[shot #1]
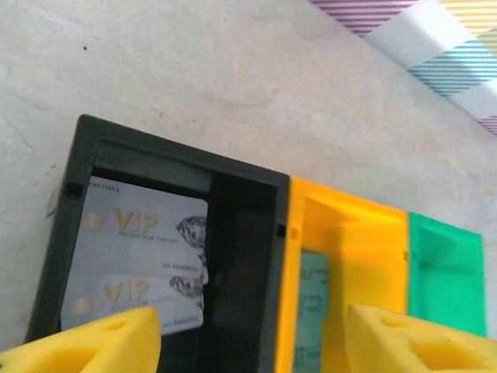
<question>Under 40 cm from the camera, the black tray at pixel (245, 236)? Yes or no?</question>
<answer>Yes.</answer>
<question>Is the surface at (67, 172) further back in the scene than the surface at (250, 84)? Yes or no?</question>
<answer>No.</answer>
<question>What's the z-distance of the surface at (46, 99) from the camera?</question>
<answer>21.7 cm.</answer>
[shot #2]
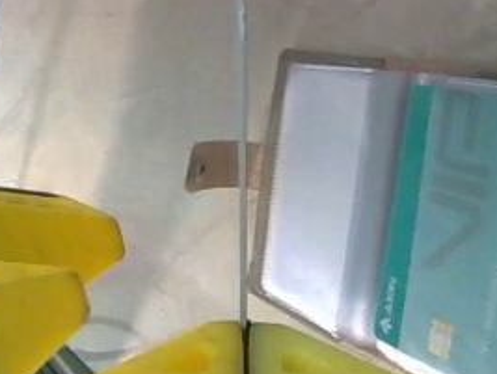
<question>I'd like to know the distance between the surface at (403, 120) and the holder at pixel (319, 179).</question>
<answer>4.8 cm.</answer>
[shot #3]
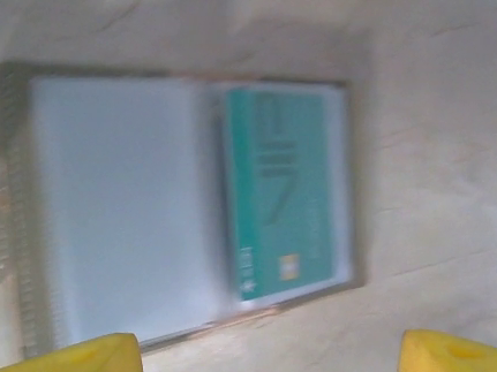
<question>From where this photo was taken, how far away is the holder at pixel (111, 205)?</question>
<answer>16.6 cm.</answer>
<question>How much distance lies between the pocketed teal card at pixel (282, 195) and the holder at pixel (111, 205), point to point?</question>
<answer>7.1 cm.</answer>
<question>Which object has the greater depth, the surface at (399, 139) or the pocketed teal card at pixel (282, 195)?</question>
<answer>The surface at (399, 139).</answer>
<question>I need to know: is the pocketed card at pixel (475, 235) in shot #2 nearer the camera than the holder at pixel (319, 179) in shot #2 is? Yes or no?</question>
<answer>Yes.</answer>
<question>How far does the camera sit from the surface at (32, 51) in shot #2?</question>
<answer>55.2 cm.</answer>
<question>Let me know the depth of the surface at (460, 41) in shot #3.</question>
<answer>28.8 cm.</answer>
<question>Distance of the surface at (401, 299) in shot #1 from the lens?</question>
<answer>25.5 cm.</answer>
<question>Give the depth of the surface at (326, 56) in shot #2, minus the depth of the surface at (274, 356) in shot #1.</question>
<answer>10.2 cm.</answer>
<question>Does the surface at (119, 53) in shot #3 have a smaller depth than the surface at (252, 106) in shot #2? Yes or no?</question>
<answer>Yes.</answer>
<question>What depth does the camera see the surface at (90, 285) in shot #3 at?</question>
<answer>16.2 cm.</answer>
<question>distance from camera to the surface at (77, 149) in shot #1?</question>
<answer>14.8 cm.</answer>
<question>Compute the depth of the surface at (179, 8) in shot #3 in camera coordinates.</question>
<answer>18.0 cm.</answer>
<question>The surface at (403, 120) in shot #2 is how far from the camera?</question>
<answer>25.0 cm.</answer>
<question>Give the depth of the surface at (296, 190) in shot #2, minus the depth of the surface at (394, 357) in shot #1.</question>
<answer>23.1 cm.</answer>
